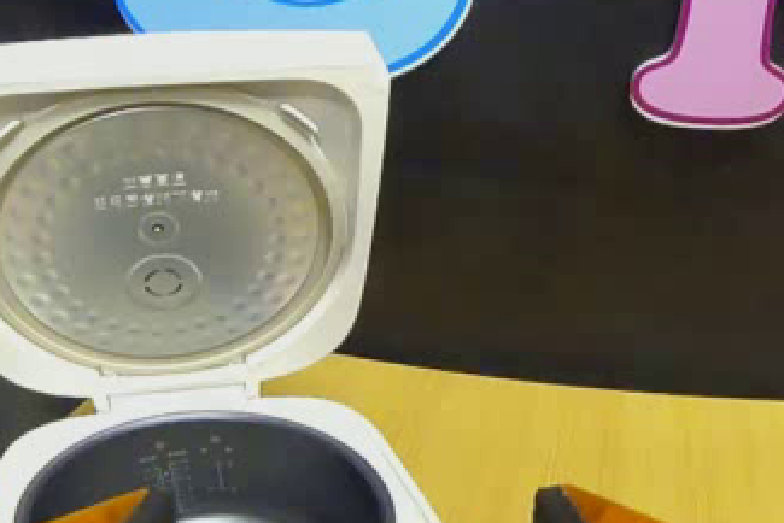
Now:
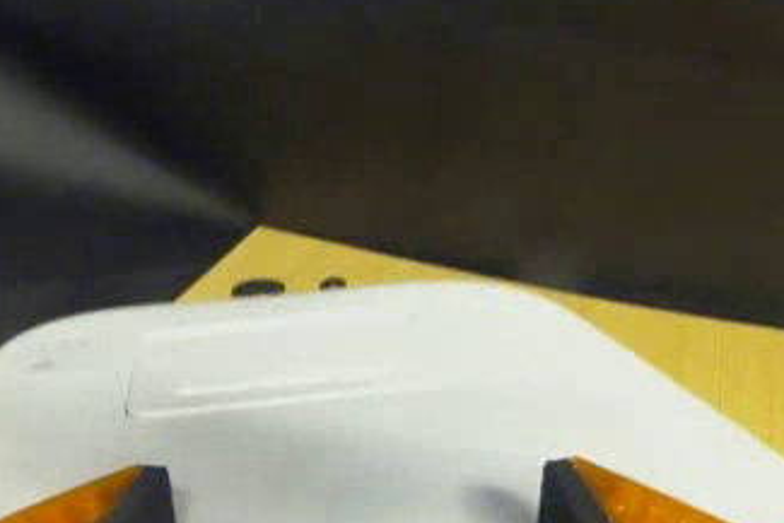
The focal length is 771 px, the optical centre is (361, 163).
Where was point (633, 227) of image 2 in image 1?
[468, 312]
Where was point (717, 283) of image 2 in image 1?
[547, 354]
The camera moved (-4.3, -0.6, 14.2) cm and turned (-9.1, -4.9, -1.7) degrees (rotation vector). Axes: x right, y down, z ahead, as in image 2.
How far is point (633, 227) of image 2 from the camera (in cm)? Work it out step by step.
Same point in image 1: (468, 312)
Lens distortion: too large to triangulate
Estimated depth ≈ 50.8 cm
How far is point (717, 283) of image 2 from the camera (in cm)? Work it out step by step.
Same point in image 1: (547, 354)
Lens distortion: too large to triangulate
Estimated depth ≈ 51.6 cm
